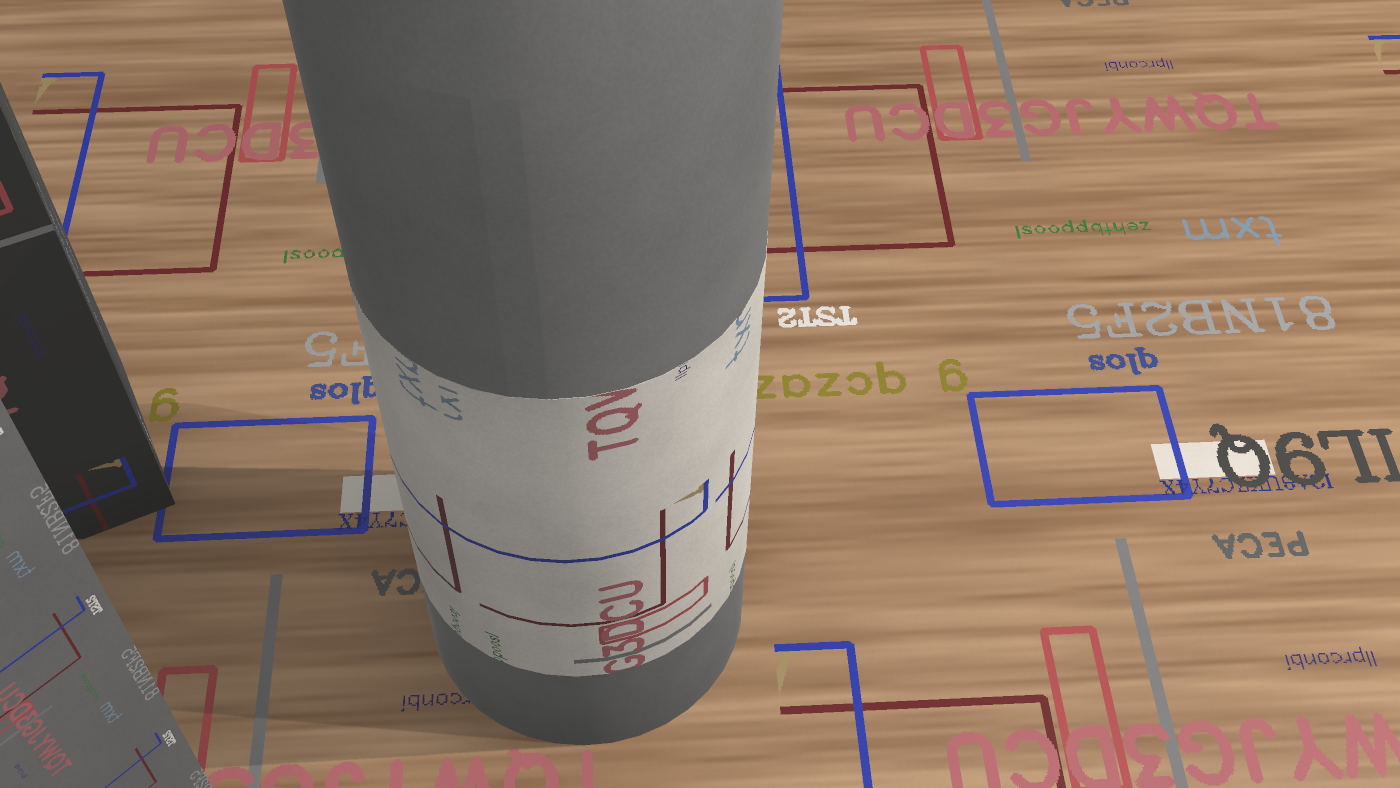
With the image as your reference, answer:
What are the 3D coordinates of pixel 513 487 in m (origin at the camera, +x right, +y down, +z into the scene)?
(-0.039, 0.020, 0.342)

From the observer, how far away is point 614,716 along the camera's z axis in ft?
1.41

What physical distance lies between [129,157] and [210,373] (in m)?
0.10

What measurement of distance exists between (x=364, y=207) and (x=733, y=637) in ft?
0.66

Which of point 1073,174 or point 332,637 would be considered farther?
point 1073,174

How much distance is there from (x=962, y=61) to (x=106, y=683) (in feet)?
1.31

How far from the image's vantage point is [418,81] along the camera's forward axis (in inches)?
10.06

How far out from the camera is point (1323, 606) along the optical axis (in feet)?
1.54

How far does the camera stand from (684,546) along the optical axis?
37.7cm

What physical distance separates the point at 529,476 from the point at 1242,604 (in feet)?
0.77

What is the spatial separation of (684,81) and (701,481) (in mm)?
120

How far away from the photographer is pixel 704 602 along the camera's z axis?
40.7cm

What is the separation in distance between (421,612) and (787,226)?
0.606 feet

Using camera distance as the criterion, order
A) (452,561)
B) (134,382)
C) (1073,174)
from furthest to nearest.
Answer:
(1073,174) > (134,382) > (452,561)

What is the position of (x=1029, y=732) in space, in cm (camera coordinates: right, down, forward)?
(8.9, 9.2, 44.4)

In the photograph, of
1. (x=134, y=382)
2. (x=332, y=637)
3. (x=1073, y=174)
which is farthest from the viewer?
(x=1073, y=174)

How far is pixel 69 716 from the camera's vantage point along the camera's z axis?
31.4 centimetres

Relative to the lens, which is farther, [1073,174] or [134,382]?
[1073,174]

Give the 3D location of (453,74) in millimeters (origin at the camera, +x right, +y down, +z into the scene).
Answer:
(-38, -49, 254)

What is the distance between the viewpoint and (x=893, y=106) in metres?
0.59

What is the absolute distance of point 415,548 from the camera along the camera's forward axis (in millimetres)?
406

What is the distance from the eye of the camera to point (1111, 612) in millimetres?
467
